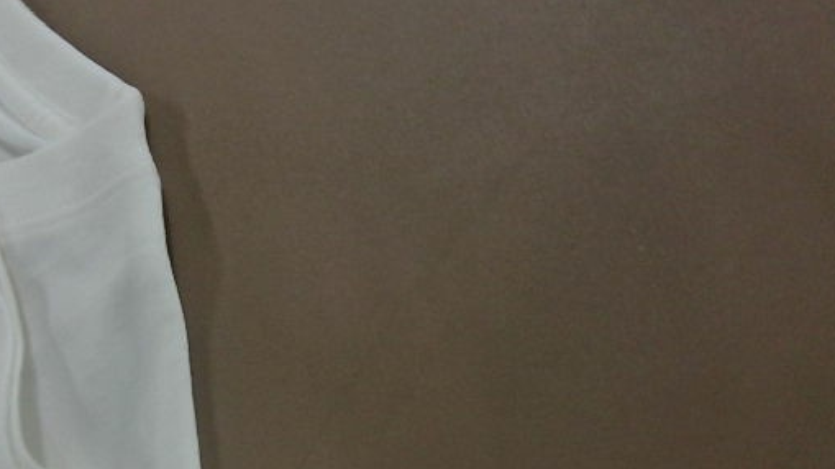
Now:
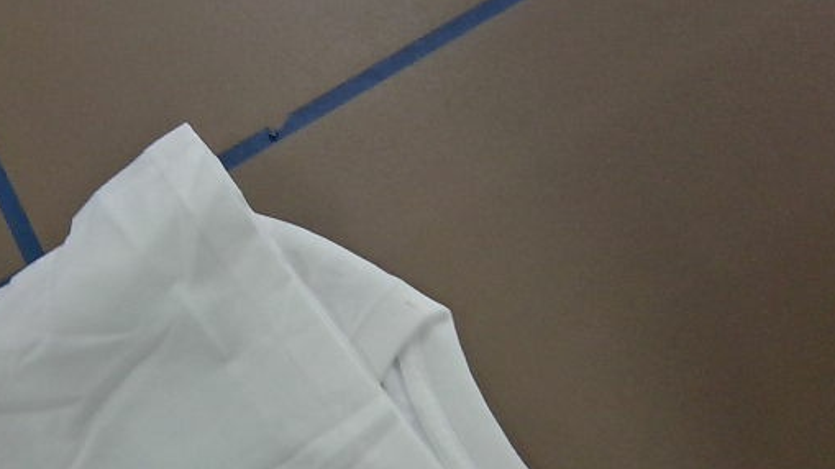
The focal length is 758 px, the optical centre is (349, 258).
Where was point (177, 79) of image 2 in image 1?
out of view
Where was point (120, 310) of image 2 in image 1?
out of view
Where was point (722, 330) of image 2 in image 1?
[538, 236]
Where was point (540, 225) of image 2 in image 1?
[334, 23]
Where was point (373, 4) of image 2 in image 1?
out of view
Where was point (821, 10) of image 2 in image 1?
out of view
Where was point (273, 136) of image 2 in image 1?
out of view
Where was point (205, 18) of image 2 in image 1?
out of view
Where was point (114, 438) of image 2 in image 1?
out of view
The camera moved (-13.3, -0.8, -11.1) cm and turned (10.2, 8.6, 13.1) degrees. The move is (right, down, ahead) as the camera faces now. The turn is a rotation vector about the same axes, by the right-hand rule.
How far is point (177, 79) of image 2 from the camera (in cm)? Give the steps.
Same point in image 1: out of view, so can't triangulate
Estimated depth: about 38.0 cm
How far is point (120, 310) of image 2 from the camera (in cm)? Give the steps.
Same point in image 1: out of view, so can't triangulate
Estimated depth: about 33.9 cm
